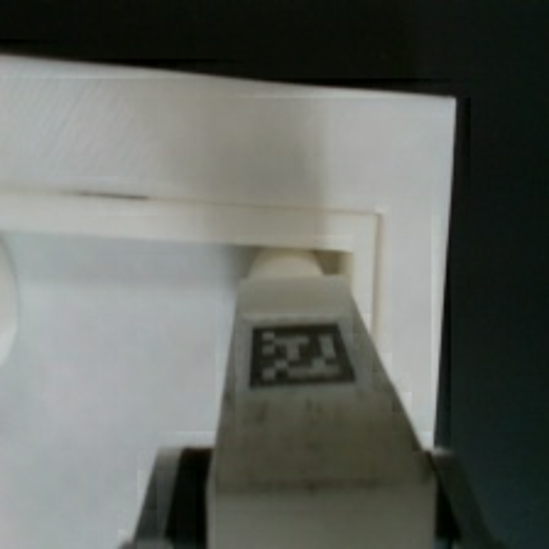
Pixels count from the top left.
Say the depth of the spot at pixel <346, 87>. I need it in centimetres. I'd estimate 13.9cm.
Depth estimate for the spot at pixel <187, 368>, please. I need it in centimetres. Its depth is about 14.6cm.
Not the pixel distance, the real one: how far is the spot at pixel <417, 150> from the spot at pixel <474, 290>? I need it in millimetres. They're about 54mm apart.
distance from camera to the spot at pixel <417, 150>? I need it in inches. Depth: 4.6in.
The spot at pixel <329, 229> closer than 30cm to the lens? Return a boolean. True
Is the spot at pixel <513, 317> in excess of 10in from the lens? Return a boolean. False
